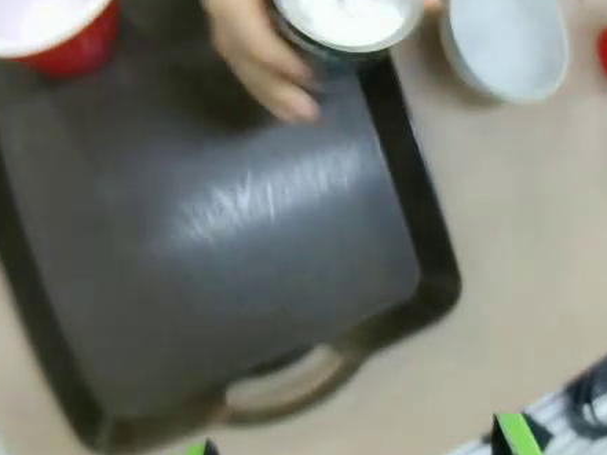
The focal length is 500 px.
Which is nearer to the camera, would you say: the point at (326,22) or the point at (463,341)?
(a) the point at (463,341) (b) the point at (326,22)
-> b
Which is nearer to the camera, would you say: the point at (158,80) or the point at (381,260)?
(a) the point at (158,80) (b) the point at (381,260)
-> a
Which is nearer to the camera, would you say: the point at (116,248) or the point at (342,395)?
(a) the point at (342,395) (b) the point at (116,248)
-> b
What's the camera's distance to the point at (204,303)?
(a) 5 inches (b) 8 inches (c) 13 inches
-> c
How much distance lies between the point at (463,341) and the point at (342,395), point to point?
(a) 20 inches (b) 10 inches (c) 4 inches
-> c
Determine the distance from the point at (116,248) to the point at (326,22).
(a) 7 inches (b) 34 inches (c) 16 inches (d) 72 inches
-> a
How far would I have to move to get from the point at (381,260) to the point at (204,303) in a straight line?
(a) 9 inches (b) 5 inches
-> b
